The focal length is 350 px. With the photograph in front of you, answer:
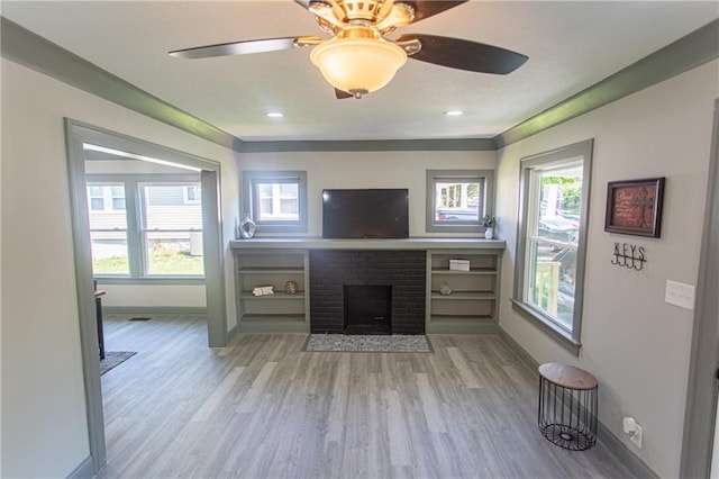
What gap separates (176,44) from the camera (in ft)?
5.98

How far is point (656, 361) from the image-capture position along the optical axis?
204 cm

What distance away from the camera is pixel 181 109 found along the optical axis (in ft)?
10.3

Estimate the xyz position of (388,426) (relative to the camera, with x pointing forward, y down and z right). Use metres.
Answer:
(2.73, 1.47, 0.23)

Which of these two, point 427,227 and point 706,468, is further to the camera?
point 427,227

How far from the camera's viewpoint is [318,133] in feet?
13.8

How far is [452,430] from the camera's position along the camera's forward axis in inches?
106

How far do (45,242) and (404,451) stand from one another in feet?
8.40

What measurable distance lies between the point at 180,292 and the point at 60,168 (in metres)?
3.91

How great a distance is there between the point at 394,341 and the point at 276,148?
3.02 metres

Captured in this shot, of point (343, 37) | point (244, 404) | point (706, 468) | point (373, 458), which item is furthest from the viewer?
point (244, 404)

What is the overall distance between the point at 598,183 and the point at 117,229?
6.28 m

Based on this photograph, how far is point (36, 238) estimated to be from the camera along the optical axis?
5.92ft

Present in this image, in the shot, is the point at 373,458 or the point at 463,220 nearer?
the point at 373,458

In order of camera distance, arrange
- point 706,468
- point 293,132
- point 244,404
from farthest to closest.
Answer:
point 293,132
point 244,404
point 706,468

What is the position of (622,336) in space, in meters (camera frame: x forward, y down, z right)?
(2.31, 0.65, 1.76)

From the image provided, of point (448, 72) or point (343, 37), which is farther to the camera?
point (448, 72)

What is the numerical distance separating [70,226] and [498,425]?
3.25 m

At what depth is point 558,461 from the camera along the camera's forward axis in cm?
234

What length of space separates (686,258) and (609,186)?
737mm

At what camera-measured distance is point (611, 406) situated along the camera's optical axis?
2414mm

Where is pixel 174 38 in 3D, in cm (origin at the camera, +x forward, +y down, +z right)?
(176, -102, -94)

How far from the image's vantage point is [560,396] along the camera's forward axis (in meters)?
3.06
